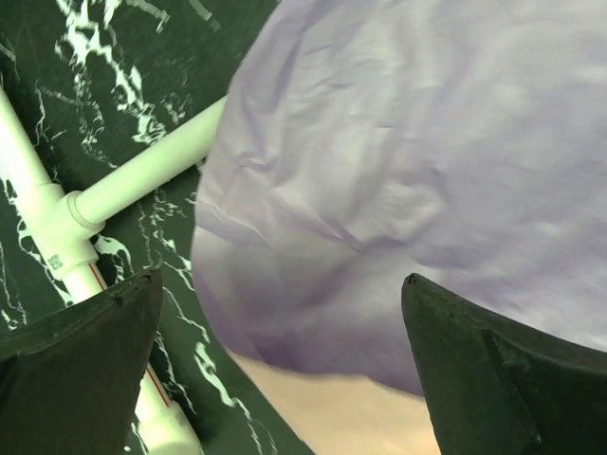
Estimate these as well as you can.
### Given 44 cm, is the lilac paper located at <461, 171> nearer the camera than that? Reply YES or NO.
YES.

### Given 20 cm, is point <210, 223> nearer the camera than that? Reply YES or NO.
NO.

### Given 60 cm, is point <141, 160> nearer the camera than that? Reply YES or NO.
YES.

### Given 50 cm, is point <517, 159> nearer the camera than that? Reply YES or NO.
YES.

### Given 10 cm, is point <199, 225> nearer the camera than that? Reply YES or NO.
NO.

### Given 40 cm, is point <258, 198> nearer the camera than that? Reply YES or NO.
YES.

